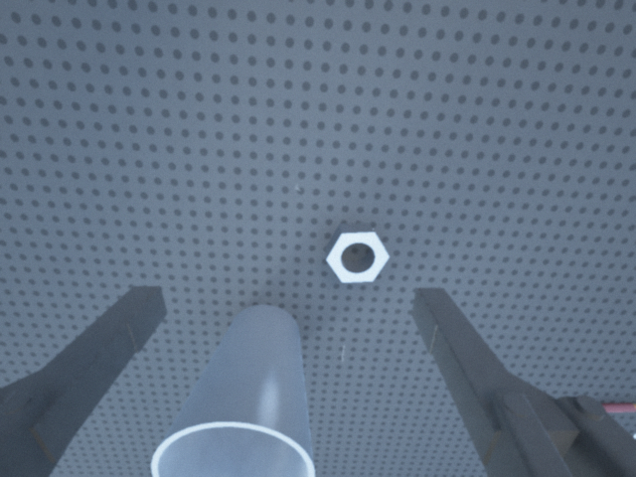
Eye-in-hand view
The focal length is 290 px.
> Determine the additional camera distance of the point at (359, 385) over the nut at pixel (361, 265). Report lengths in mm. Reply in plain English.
The gap is 64 mm.
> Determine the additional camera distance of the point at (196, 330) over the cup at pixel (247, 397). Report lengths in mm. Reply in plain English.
The gap is 101 mm.
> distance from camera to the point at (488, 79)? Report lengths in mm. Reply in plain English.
180 mm.
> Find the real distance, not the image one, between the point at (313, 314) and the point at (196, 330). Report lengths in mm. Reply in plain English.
Straight line: 104 mm.
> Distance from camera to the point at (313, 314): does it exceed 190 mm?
yes
